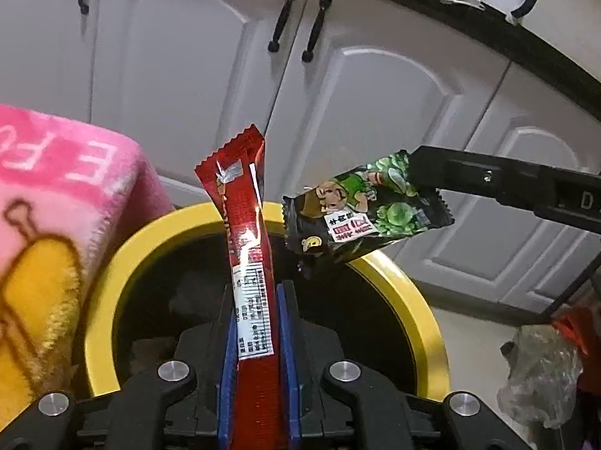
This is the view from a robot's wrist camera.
If the green packet at <371, 206> got shoved away from the red wrapper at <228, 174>, would it move to the right from the camera's view? Format: JSON
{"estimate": "yes"}
Which side of the red wrapper, right or left in the image, would need padding to protect it from a sideways knock against the green packet at <371, 206>? Format: JSON
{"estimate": "right"}
